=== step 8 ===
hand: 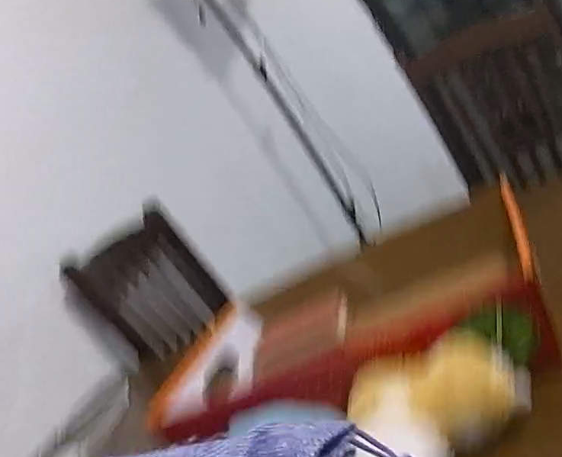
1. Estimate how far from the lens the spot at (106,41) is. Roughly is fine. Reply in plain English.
The camera is 166 cm from the spot at (106,41).
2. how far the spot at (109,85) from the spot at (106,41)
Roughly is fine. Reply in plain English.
Looks like 21 cm.
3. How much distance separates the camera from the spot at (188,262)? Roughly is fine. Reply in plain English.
I'd estimate 137 cm.
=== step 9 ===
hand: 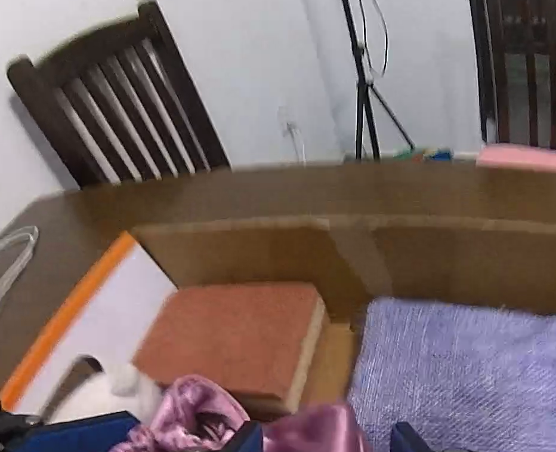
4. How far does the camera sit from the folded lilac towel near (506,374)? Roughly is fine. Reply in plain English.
Estimated at 15 cm.
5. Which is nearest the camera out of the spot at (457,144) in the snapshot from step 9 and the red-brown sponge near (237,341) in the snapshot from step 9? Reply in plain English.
Closer: the red-brown sponge near (237,341) in the snapshot from step 9
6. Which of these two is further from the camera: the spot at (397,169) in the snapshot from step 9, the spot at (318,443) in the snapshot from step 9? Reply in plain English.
That's the spot at (397,169) in the snapshot from step 9.
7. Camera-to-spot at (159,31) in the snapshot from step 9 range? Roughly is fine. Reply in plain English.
The spot at (159,31) in the snapshot from step 9 sits about 89 cm away.
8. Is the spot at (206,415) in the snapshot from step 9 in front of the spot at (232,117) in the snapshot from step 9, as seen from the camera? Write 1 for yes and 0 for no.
1
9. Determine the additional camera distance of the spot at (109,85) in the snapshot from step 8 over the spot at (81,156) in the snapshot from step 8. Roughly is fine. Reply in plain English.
About 24 cm further away.
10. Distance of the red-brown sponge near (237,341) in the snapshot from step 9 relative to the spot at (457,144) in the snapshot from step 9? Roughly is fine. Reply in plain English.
The distance is about 167 cm.
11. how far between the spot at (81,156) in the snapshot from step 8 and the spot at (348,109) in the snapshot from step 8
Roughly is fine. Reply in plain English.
~104 cm
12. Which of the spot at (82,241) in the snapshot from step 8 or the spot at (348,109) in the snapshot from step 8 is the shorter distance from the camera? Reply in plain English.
It's the spot at (82,241) in the snapshot from step 8.
